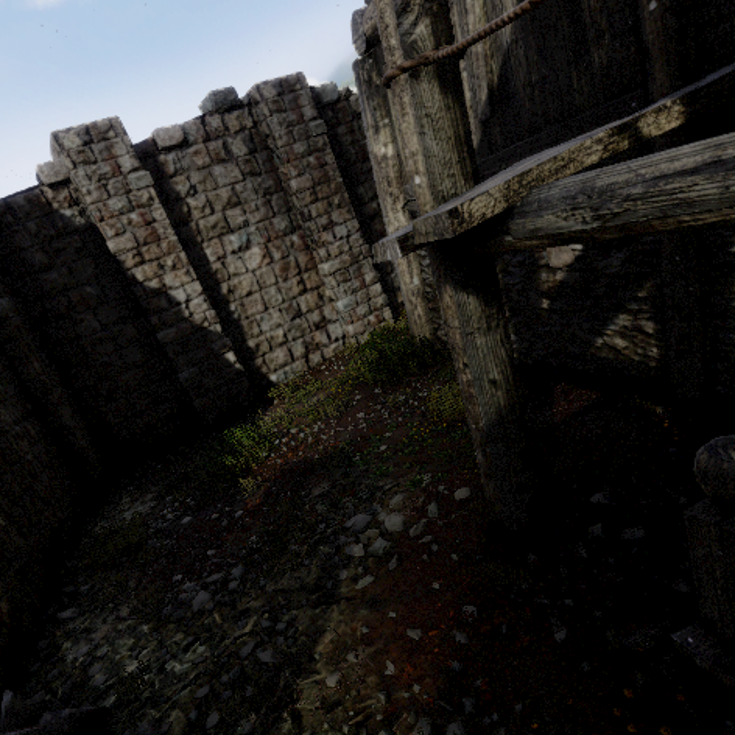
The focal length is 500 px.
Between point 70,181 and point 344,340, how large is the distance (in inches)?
273

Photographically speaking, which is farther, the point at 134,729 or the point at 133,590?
the point at 133,590

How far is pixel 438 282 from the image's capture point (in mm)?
3639

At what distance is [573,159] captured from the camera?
2.74 metres

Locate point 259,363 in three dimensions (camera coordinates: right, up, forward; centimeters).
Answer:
(-262, 7, 1173)

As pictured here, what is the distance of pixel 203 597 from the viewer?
4.85m

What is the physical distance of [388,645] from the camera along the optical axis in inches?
140

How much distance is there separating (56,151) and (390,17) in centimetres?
875

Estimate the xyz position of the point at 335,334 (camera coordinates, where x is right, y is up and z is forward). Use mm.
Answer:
(-869, 829, 12810)

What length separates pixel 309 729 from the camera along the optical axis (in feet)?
10.3

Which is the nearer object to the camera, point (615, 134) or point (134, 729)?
point (615, 134)

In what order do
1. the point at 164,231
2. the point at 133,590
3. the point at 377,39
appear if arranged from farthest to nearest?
1. the point at 164,231
2. the point at 377,39
3. the point at 133,590

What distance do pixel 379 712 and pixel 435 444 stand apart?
3413mm

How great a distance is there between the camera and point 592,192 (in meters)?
2.24

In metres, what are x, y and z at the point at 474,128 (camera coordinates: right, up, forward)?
(1.24, 2.84, 6.28)

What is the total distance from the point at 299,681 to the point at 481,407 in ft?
8.00

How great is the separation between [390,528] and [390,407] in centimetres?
323

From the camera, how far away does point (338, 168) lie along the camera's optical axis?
1210 cm

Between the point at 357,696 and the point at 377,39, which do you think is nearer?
the point at 357,696

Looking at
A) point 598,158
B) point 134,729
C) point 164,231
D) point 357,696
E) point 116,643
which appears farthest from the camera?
point 164,231

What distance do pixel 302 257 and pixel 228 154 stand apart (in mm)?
2771

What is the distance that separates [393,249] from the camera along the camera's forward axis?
10.2 ft

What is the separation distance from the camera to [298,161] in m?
11.5
